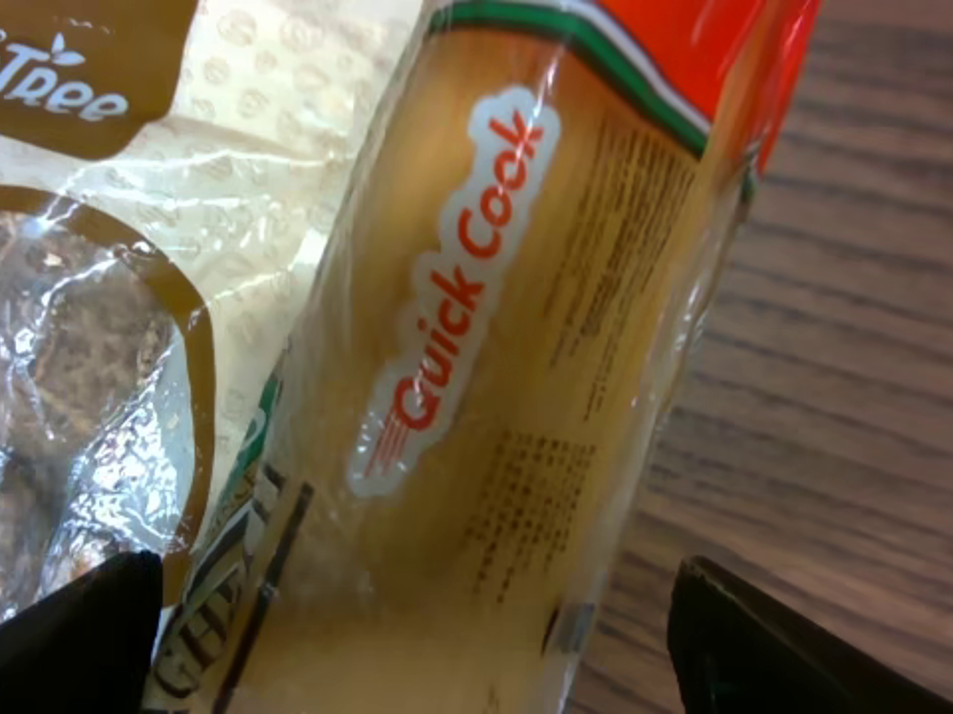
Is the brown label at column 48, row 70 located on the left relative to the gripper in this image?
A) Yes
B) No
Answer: A) Yes
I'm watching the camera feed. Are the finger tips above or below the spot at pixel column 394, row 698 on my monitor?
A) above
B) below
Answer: A) above
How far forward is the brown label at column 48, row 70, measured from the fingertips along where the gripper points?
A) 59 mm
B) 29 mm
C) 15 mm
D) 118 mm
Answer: A) 59 mm
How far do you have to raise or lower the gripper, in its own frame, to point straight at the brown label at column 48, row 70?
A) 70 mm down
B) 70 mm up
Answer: B) 70 mm up
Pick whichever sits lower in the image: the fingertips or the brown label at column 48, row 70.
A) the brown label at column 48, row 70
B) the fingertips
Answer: B) the fingertips
